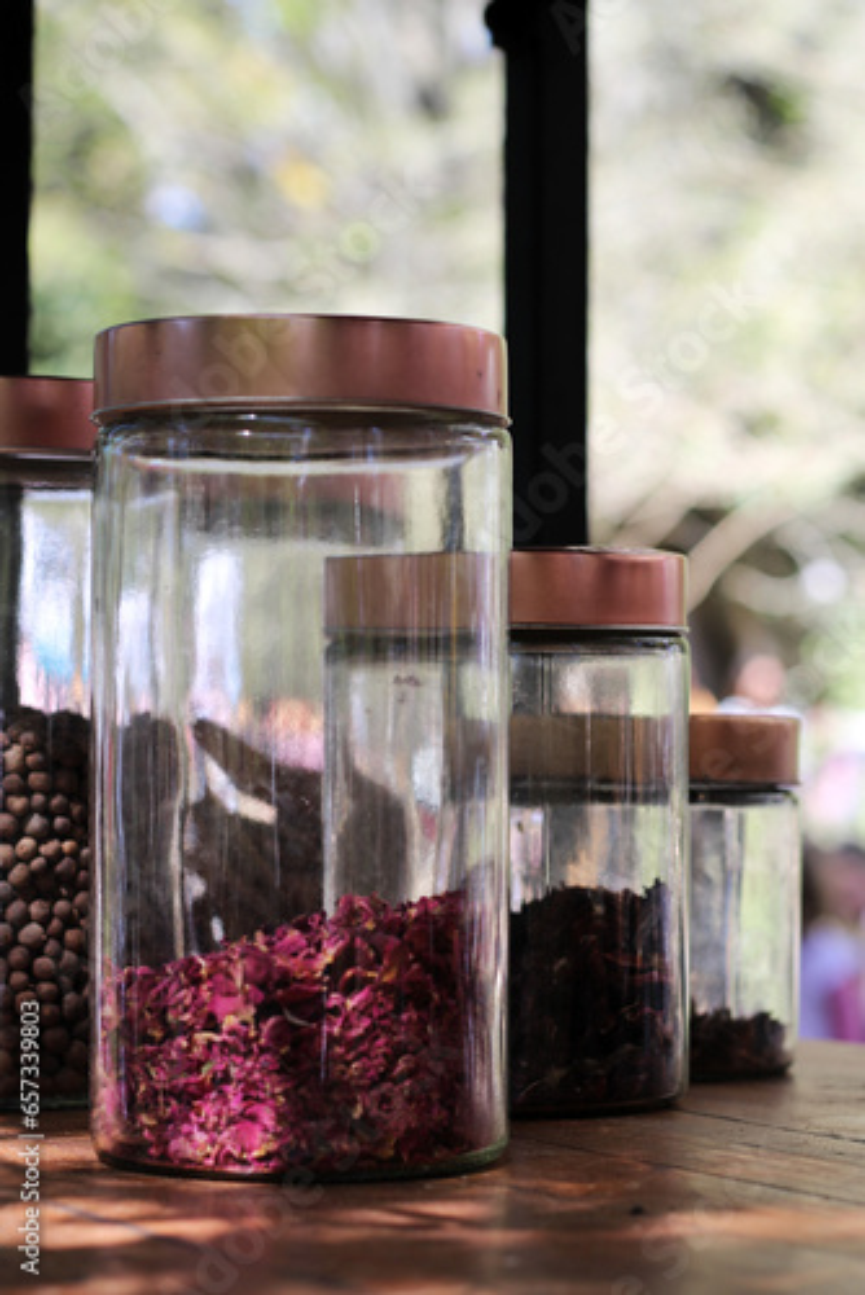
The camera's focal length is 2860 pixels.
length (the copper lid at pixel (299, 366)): 0.101 meters
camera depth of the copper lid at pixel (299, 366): 0.711 meters
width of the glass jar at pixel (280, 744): 0.103 meters
